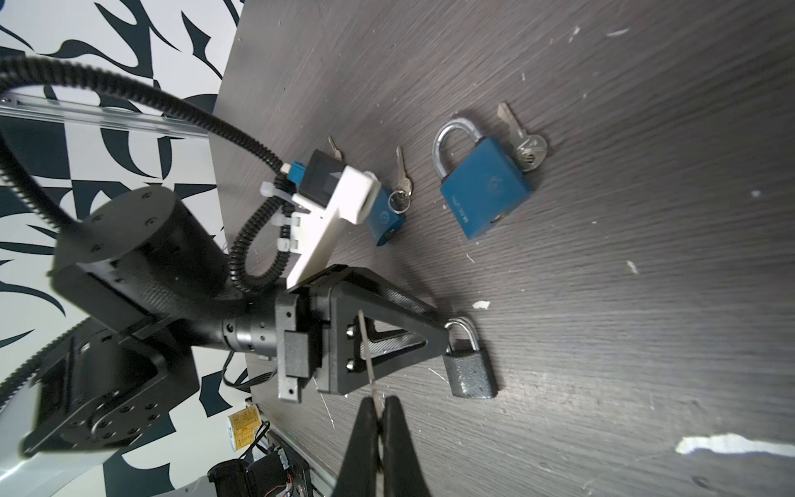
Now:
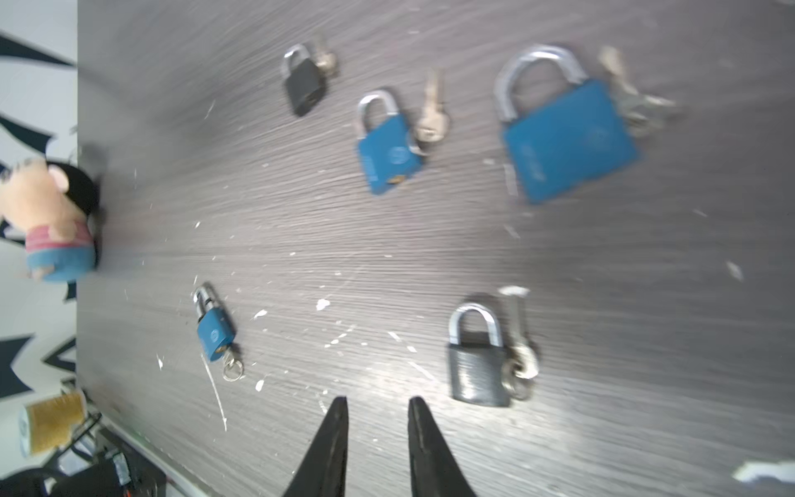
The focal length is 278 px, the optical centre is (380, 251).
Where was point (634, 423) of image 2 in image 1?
[586, 406]
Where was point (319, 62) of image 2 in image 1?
[335, 156]
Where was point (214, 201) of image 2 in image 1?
hidden
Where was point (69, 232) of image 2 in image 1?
hidden
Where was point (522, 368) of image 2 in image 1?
[496, 366]
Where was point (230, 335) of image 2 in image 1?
hidden
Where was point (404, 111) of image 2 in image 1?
[386, 181]
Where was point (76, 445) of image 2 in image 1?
[258, 442]
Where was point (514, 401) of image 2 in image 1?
[499, 394]
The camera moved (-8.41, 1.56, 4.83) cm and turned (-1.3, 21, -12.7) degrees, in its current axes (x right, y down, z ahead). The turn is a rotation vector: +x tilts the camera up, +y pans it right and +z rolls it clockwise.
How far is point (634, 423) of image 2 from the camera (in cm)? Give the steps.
Match in image 1: (586, 406)
Lens distortion: small, but non-square pixels can throw off triangulation
Estimated depth: about 12.5 cm
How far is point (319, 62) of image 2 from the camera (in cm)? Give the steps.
Match in image 1: (335, 156)
Lens distortion: small, but non-square pixels can throw off triangulation
Estimated depth: about 21.6 cm
